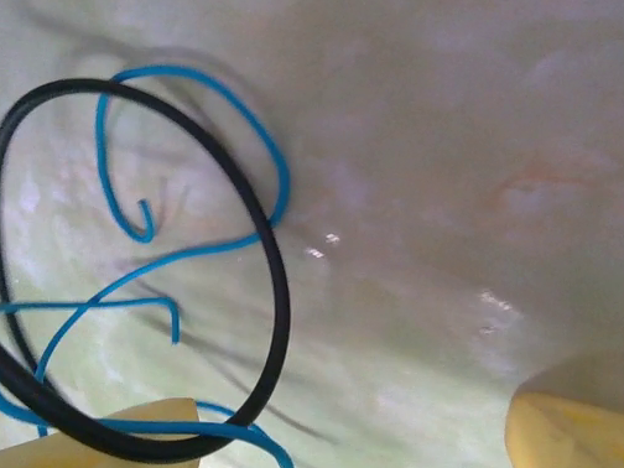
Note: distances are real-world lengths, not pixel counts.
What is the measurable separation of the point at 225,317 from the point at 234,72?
0.060 metres

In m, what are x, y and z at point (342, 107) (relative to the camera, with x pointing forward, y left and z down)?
(0.087, -0.006, -0.023)

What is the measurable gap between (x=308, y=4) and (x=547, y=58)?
41 mm

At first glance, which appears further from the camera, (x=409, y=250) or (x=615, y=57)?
(x=409, y=250)

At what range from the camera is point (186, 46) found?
101mm

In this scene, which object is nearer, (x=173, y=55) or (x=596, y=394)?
(x=596, y=394)

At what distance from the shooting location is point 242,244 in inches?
4.37

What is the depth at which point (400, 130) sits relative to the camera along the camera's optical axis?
83mm

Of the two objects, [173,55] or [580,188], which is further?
[173,55]

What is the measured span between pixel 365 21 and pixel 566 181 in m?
0.042

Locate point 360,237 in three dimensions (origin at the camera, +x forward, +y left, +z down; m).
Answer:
(0.095, -0.010, 0.001)

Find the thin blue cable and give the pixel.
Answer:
(198, 251)

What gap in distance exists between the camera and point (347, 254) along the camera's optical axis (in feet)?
0.321

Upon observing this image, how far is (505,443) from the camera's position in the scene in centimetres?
9.4

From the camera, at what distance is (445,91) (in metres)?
0.077

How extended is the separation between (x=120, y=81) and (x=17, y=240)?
8.0cm

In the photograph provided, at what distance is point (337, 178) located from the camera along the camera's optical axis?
0.304ft

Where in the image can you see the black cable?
(281, 291)

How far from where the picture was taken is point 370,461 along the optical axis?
0.115 m
